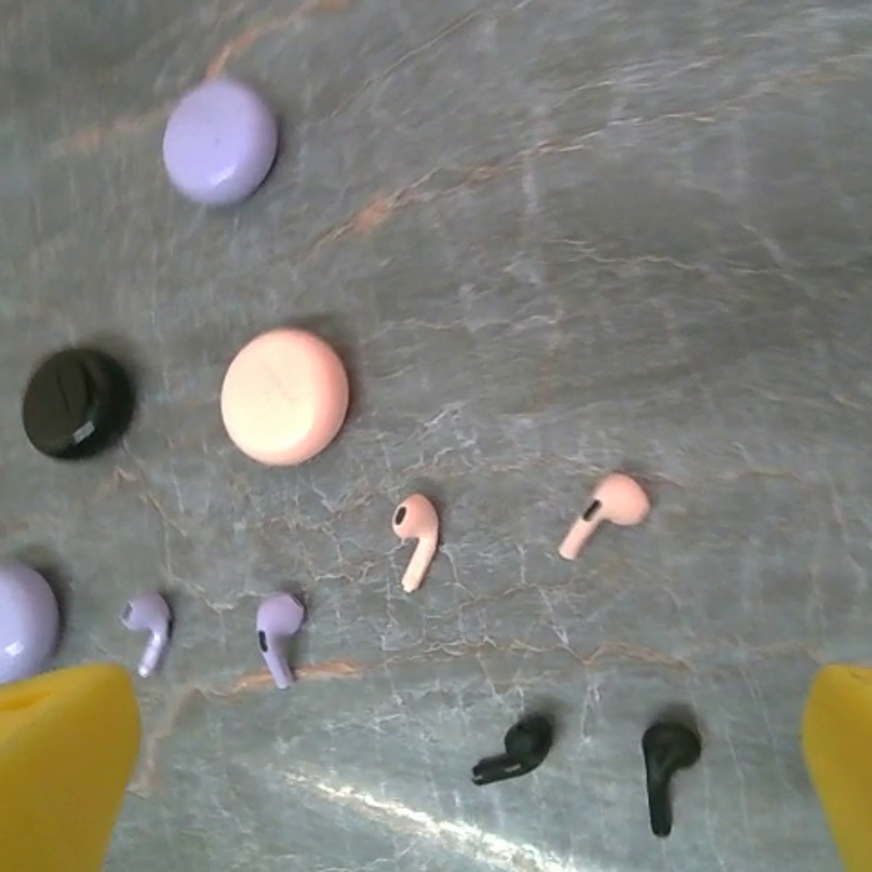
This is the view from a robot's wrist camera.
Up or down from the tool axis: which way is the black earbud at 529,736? down
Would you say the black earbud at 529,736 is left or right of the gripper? right
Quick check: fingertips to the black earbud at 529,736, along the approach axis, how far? 85 mm
